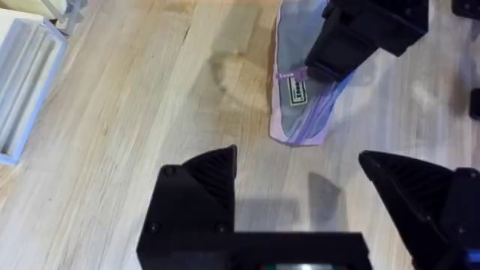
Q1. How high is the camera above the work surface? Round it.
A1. 34 cm

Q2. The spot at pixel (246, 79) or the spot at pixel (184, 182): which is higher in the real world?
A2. The spot at pixel (184, 182)

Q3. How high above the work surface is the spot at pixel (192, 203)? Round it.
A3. 23 cm

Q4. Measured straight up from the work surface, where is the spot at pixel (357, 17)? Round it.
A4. 18 cm

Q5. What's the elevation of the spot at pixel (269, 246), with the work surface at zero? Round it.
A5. 25 cm

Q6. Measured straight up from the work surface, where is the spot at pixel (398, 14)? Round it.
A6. 19 cm

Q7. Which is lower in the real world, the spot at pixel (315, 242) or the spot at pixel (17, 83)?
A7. The spot at pixel (17, 83)

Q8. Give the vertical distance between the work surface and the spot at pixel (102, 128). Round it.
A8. 0 cm

